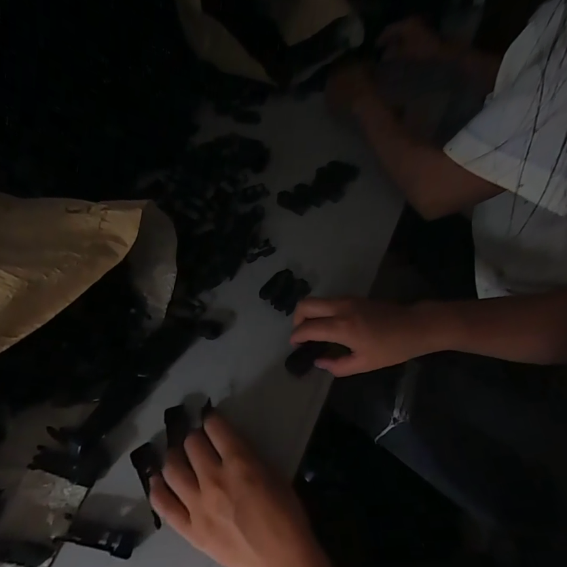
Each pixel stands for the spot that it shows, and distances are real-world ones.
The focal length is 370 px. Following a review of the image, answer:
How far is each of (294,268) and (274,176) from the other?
178 mm

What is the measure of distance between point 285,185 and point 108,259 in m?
0.30

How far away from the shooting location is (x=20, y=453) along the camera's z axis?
1.142 ft

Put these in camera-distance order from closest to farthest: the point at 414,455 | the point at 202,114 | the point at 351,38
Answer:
the point at 414,455
the point at 202,114
the point at 351,38

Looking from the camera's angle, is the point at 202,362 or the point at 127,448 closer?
the point at 127,448

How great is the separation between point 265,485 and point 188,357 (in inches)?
6.61

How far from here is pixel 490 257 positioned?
1.714 ft

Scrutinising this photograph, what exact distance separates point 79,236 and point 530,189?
423 mm

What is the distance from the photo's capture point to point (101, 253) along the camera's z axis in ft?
1.00

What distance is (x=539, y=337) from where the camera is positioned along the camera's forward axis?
352 millimetres

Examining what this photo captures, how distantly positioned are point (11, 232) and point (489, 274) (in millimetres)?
573

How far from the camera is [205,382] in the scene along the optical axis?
0.38m

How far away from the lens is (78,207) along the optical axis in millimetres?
321

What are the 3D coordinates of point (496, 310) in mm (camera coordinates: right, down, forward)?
(212, 27, 367)

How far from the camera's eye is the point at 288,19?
79.1 centimetres

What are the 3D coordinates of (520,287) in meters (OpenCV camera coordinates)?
(0.333, 0.006, 0.515)

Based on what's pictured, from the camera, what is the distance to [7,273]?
26.0cm

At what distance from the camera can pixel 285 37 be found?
0.85 metres

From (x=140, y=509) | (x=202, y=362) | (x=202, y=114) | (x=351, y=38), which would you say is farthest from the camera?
(x=351, y=38)

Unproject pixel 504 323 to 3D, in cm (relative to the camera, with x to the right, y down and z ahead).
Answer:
(21.4, 3.8, 35.6)

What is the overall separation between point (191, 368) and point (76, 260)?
15.9cm

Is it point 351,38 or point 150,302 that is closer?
point 150,302

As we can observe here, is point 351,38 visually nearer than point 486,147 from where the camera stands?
No
